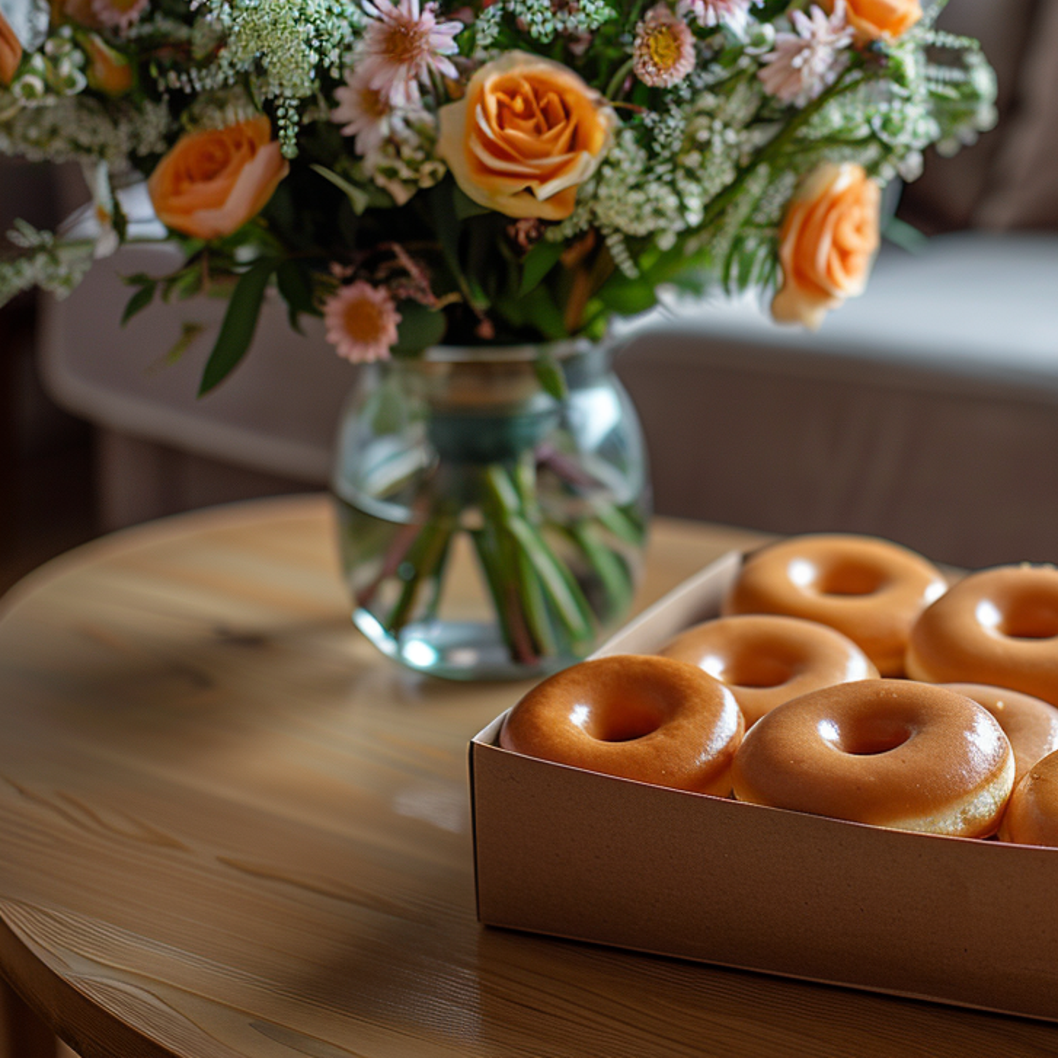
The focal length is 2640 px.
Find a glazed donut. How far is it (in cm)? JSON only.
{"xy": [881, 758], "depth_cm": 100.8}
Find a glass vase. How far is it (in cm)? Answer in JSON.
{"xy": [491, 508], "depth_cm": 124.8}
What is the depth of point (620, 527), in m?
1.283
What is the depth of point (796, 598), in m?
1.184
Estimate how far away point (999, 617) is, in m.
1.159
